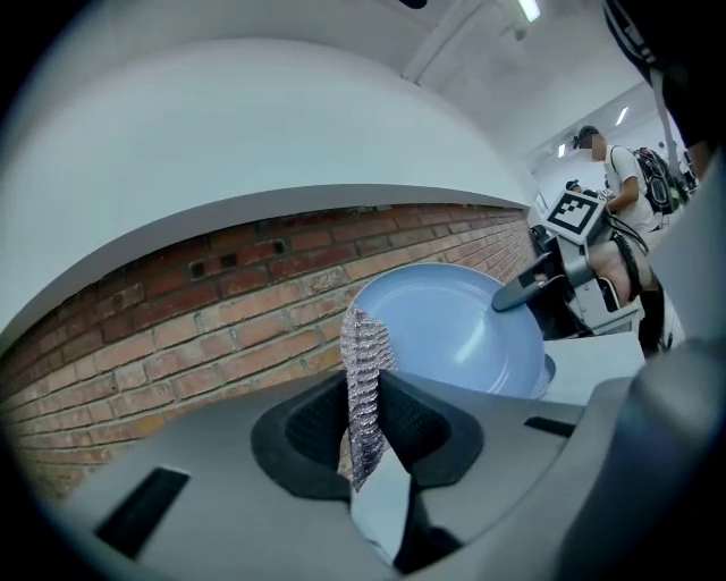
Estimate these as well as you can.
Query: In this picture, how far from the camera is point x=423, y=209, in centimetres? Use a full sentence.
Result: From the viewpoint of this photo, point x=423, y=209 is 63.8 cm away.
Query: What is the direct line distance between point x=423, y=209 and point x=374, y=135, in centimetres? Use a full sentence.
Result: From point x=423, y=209 to point x=374, y=135 it is 34.8 cm.
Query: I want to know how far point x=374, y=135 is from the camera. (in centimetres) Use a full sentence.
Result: From the viewpoint of this photo, point x=374, y=135 is 38.8 cm away.
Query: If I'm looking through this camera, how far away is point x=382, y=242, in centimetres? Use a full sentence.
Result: Looking through the camera, point x=382, y=242 is about 51.1 cm away.
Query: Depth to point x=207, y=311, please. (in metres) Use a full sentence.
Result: The range from the camera to point x=207, y=311 is 0.285 m.
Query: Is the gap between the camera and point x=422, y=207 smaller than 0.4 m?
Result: no
